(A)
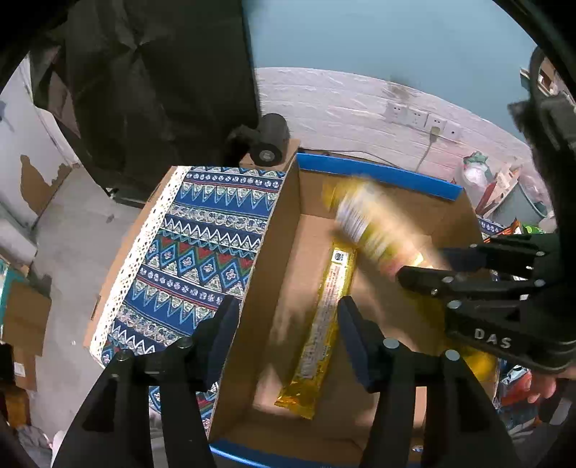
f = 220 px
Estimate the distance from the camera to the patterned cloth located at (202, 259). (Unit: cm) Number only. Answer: 31.2
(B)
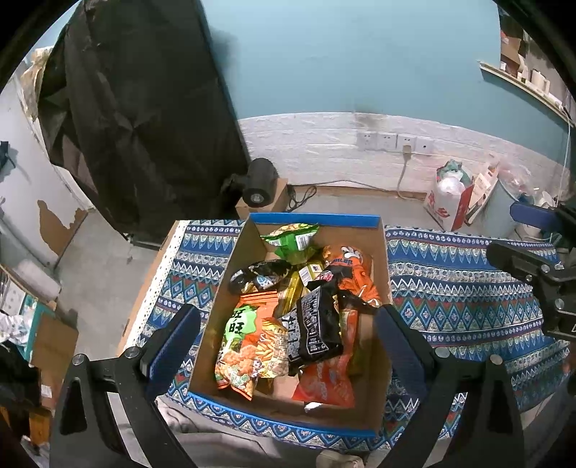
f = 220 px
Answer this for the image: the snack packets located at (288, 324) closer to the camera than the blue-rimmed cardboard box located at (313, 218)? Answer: yes
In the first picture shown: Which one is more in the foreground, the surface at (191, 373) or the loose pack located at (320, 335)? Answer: surface at (191, 373)
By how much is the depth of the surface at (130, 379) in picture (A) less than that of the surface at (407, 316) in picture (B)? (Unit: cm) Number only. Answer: 25.3
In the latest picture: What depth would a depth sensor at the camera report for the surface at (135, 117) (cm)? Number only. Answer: 39.3
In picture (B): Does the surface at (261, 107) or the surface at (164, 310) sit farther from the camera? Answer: surface at (261, 107)
